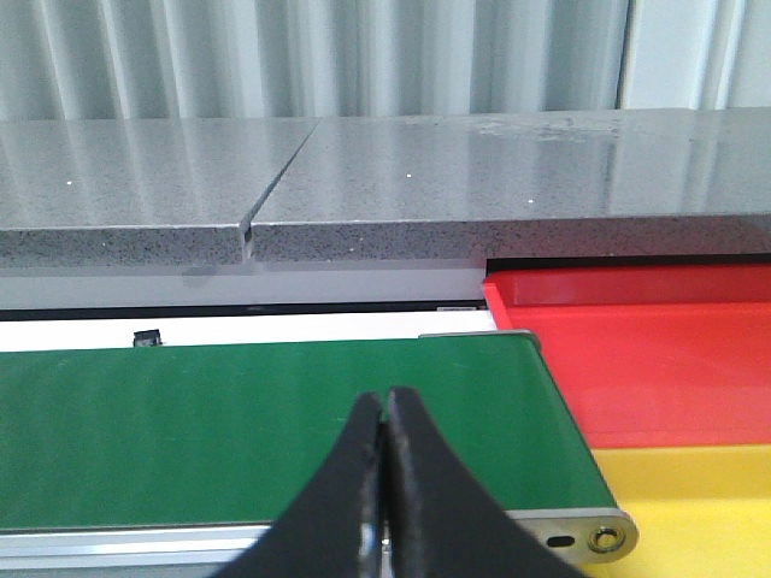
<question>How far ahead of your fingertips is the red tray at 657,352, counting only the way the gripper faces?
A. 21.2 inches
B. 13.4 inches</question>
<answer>B</answer>
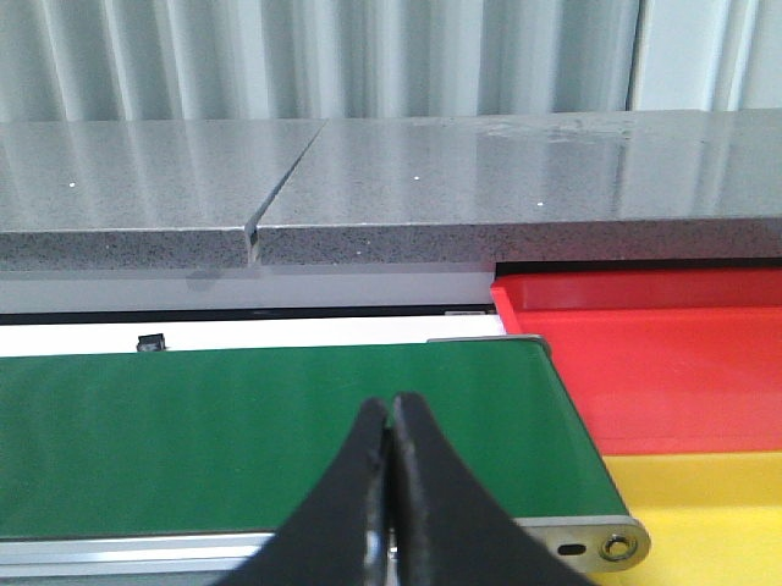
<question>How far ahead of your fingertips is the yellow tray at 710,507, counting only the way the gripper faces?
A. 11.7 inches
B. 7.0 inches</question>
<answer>B</answer>
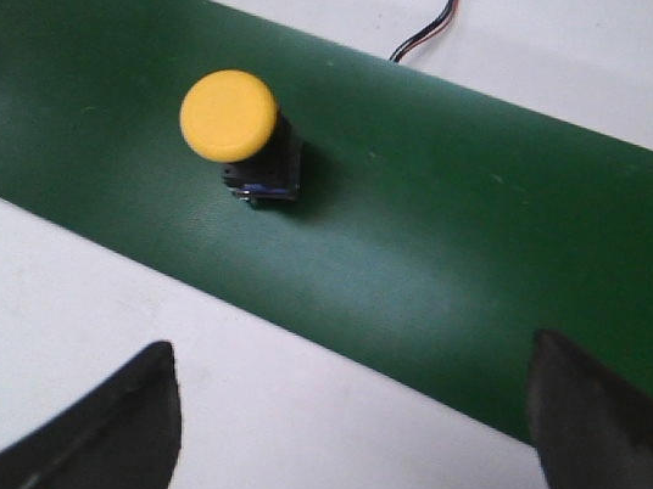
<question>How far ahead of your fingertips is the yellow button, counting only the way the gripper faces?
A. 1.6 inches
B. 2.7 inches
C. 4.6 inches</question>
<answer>C</answer>
